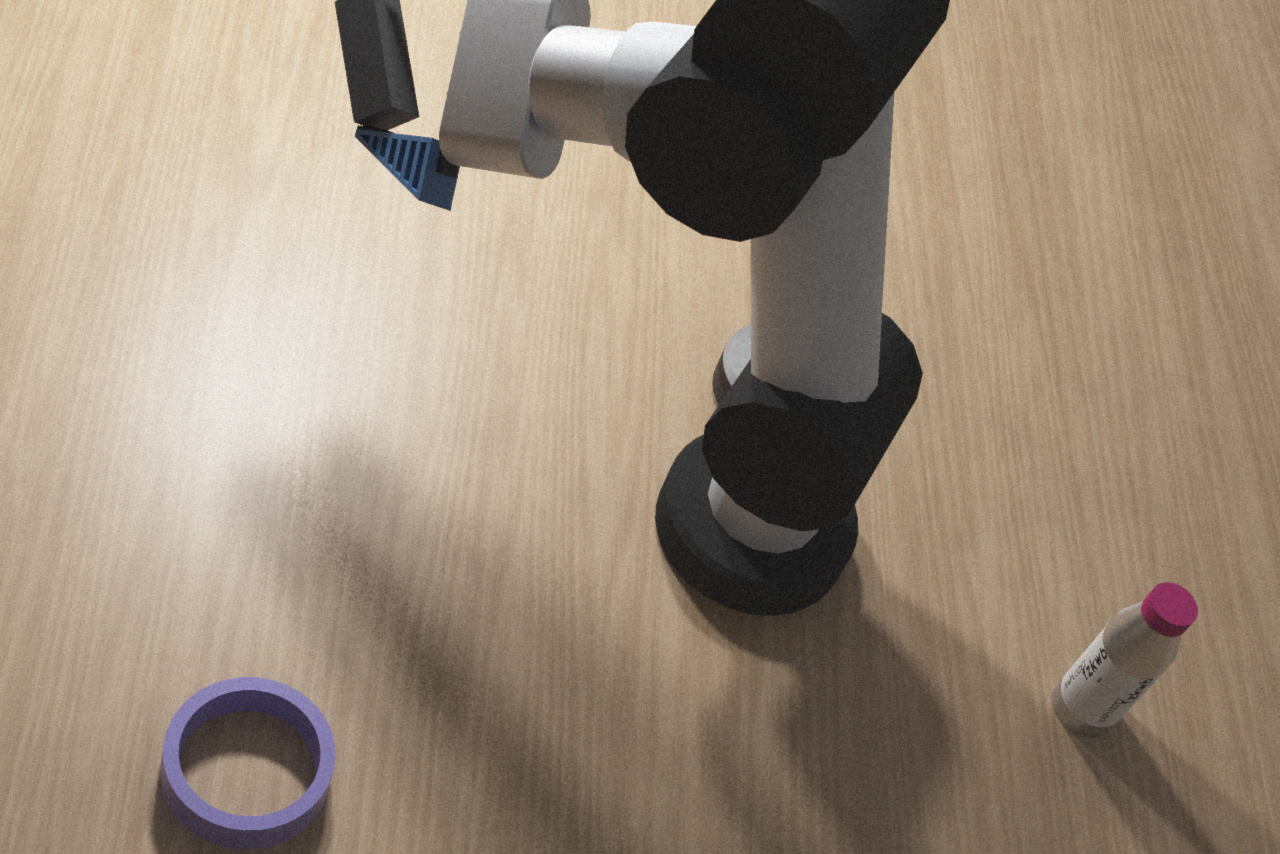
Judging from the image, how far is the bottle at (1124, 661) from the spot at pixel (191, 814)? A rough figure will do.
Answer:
Close to 549 millimeters.
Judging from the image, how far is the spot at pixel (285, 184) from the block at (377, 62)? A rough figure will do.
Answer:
Close to 244 millimeters.
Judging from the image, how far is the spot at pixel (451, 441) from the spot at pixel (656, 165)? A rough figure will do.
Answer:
Close to 315 millimeters.
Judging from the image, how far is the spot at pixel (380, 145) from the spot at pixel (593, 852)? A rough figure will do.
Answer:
Close to 421 millimeters.
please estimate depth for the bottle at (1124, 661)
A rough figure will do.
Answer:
Around 1163 millimeters.
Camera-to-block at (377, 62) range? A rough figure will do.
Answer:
I'd say 1117 millimeters.
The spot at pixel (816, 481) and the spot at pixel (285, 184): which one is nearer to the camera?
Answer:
Going with the spot at pixel (816, 481).
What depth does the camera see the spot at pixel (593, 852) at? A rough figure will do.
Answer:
1094 millimeters from the camera.
